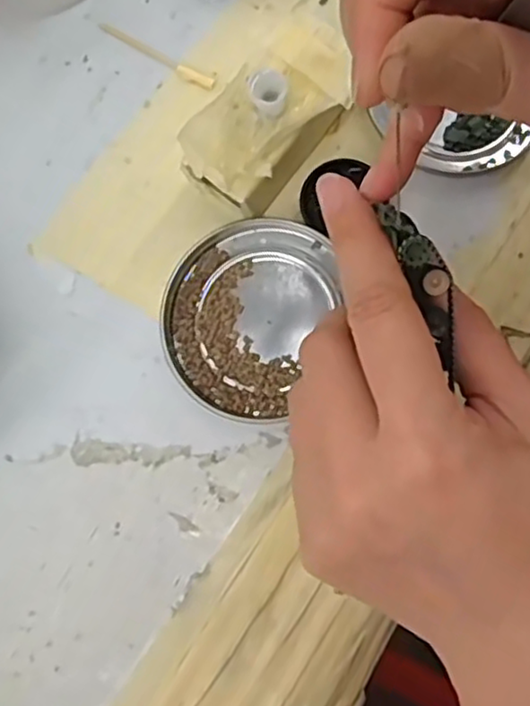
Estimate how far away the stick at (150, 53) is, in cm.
30.1
